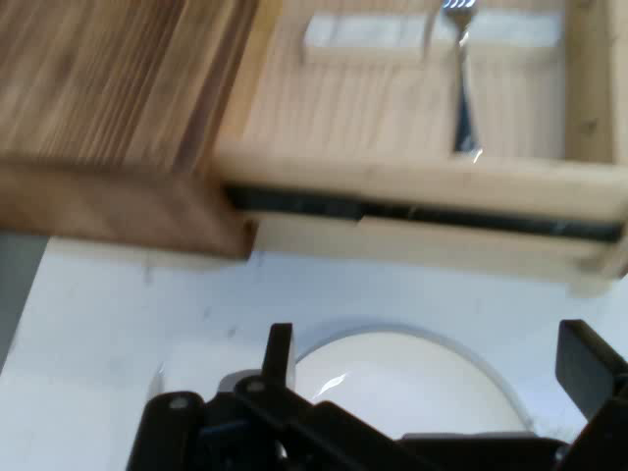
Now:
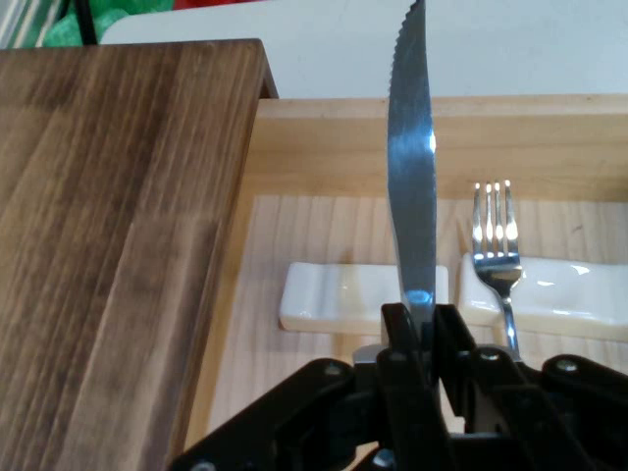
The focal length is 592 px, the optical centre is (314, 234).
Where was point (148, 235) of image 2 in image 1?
out of view
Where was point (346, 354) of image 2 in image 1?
[348, 76]
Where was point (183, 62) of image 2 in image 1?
out of view
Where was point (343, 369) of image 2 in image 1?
on the gripper
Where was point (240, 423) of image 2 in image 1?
on the gripper
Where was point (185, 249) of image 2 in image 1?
out of view
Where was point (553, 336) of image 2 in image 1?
[495, 62]
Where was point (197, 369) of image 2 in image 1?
[250, 22]
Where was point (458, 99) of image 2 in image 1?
out of view
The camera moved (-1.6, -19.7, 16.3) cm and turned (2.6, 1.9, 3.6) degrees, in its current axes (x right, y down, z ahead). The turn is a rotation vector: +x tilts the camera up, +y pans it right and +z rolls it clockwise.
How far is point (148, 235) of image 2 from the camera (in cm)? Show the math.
In image 1: out of view, so can't triangulate
Depth ≈ 31.2 cm
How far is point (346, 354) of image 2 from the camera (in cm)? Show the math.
In image 1: (348, 76)
Lens distortion: small
Without the rotation = (348, 76) rotated by (-2.6, -1.9, -3.6) degrees = (319, 103)
Shift in y = 103 - 354 = -251 px
Pixels from centre = 103 - 234 = -131 px
Depth = (focal length × move down - pixels from centre × move ahead) / shift = (592 × (-19.7) - (-131) × 16.3) / (-251) = (-11662.4 - (-2135.3)) / (-251) = -9527.1 / (-251) = 38.0 cm
